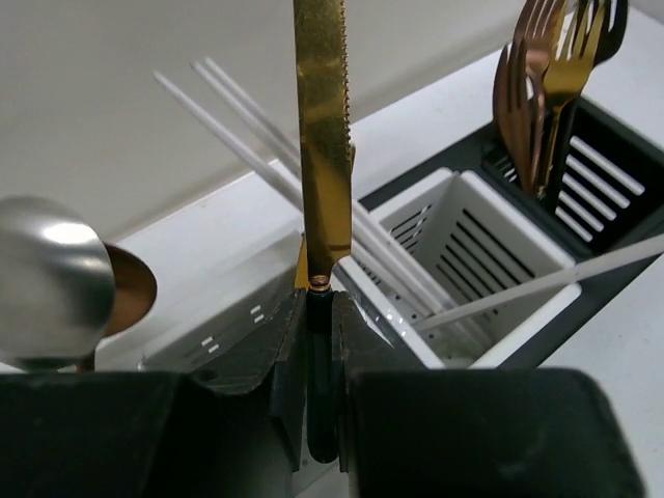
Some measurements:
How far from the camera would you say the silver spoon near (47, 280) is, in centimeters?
11

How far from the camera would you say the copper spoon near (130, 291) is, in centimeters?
13

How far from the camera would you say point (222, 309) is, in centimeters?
17

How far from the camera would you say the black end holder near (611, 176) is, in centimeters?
23

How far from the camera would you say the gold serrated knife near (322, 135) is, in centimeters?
14

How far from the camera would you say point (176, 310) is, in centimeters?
17

